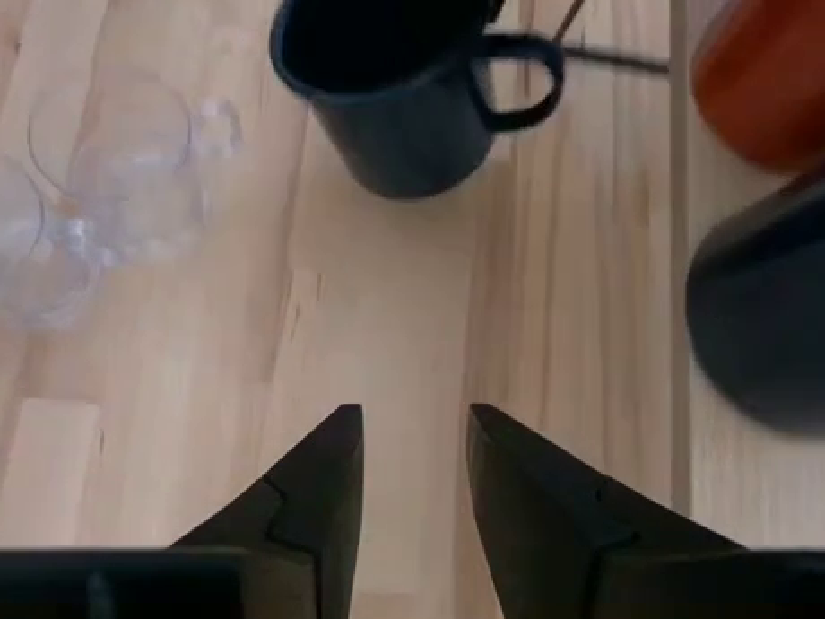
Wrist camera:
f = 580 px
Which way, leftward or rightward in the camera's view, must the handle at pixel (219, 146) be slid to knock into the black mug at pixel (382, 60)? rightward
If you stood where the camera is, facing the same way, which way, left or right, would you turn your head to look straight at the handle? left
